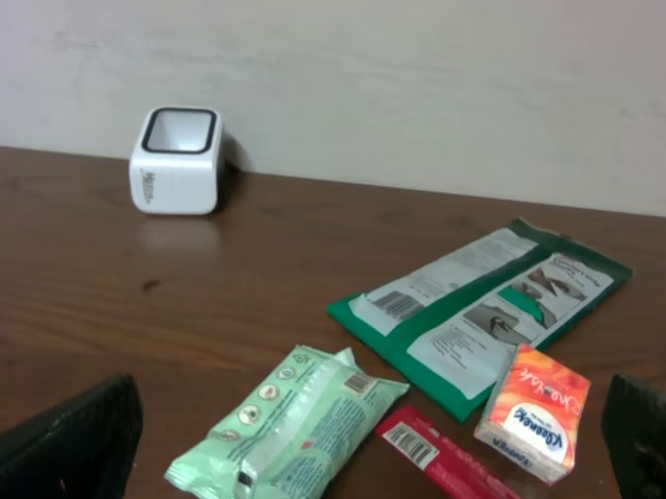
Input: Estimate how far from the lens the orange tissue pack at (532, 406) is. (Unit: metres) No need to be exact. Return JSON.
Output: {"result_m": 0.26}
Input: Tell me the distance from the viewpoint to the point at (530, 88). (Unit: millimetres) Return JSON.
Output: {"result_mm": 534}
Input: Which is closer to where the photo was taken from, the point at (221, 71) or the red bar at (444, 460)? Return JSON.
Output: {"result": "red bar at (444, 460)"}
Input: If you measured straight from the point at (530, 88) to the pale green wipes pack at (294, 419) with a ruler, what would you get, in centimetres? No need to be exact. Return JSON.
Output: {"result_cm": 47}
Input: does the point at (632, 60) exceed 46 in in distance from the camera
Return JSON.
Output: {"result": false}
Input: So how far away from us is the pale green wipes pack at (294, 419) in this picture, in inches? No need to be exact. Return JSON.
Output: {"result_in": 11}
